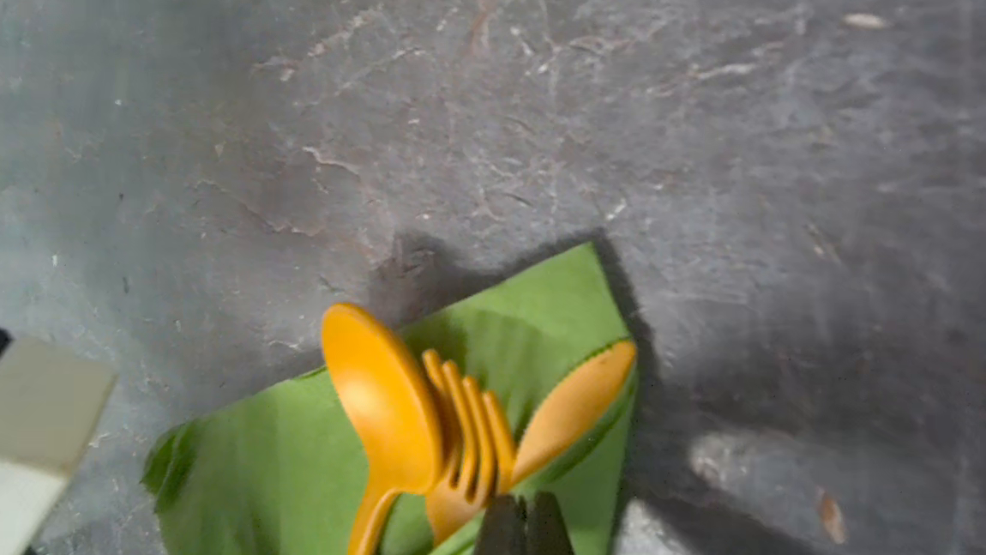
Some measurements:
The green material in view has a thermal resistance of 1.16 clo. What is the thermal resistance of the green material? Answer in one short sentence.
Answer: Its thermal resistance is 1.16 clo.
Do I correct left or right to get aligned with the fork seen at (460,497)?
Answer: Left.
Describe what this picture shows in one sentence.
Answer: An orange spoon, fork and knife lie on a green cloth or napkin on a mottled grey surface, with dark gripper tips at the bottom edge and a pale object at the left.
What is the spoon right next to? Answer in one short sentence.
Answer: The spoon is right next to the fork.
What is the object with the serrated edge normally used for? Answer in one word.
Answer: Cutting
